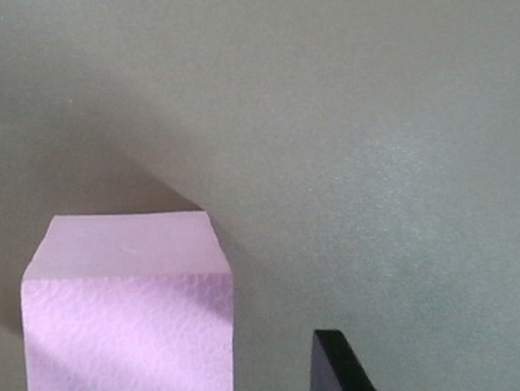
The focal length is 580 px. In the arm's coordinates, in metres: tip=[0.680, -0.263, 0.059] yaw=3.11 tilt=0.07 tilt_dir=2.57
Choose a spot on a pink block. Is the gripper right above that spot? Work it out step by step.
Pink block: at (131, 364)
Going straight down, the gripper lands at: (142, 357)
Gap right in the picture ≈ -0.003 m
Gap up in the picture ≈ 0.001 m
Picture right, in the arm's axes = (cos(yaw), sin(yaw)) = (cos(3.11), sin(3.11)) = (-1.000, 0.032)
Picture up, in the arm's axes = (-sin(yaw), cos(yaw)) = (-0.032, -1.000)
Move = gap right × picture right + gap up × picture up = -0.003 × (-1.000, 0.032) + 0.001 × (-0.032, -1.000) = (0.003, -0.001) m
Target = tip + move = (0.680, -0.263) + (0.003, -0.001) = (0.683, -0.264) m
Distance to move = √(0.003² + (-0.001)²) = 0.003 m
Lined up (within 0.02 m)? 0.003 < 0.02, so yes
